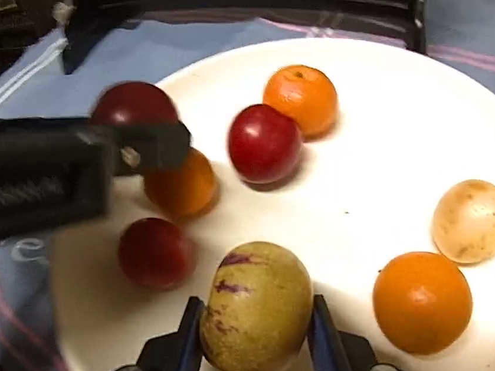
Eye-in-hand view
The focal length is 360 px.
The Euclidean distance from the pale speckled fruit near (255, 321) to the red tomato near (264, 140) measures ten centimetres.
The Euclidean distance from the big orange near (422, 297) to the white plate near (418, 127) measures twelve centimetres.
For the pale speckled fruit near (255, 321) versus the white plate, closer to the camera is the pale speckled fruit.
When the big orange near (422, 297) and the red tomato near (264, 140) are compared by distance to the camera, the closer is the big orange.
The breadth of the red tomato near (264, 140) is about four centimetres.
